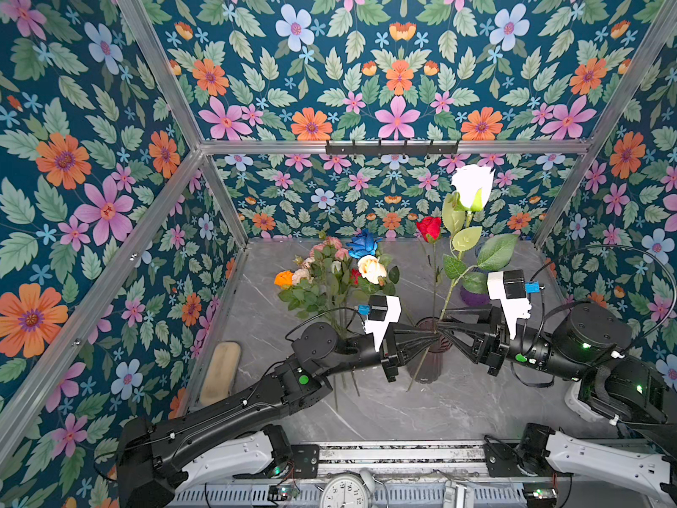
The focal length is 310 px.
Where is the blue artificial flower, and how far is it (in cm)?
(365, 244), 61.1 cm
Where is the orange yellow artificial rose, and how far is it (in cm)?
(284, 279), 105.0 cm
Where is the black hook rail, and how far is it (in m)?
(425, 148), 0.938 m
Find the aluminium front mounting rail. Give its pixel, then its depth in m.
(392, 453), 0.772 m
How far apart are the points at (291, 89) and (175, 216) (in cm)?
47.5
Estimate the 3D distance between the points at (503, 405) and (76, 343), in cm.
95.2
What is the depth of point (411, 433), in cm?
79.7
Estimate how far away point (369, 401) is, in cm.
84.8
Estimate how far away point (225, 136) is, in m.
0.93
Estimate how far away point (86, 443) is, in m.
0.61
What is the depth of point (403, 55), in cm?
77.0
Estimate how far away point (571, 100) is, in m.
0.85
